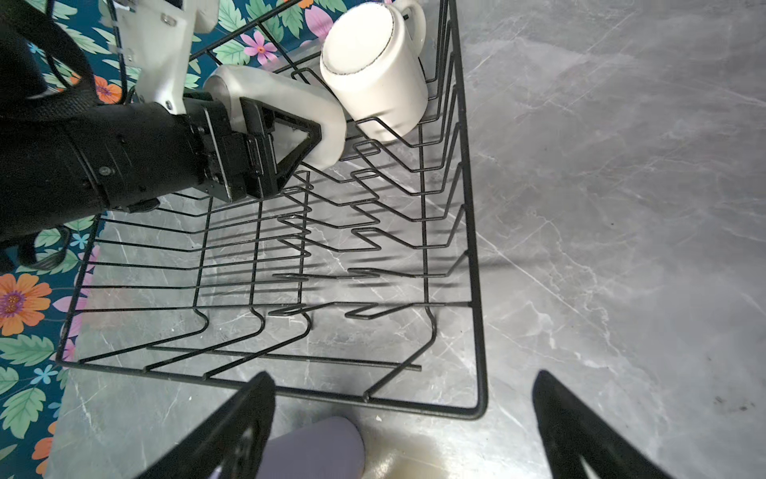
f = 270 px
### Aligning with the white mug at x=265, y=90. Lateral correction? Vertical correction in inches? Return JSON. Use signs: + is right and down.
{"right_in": -4.1, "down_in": -3.4}

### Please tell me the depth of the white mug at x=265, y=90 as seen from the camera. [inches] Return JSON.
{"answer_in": 8.2}

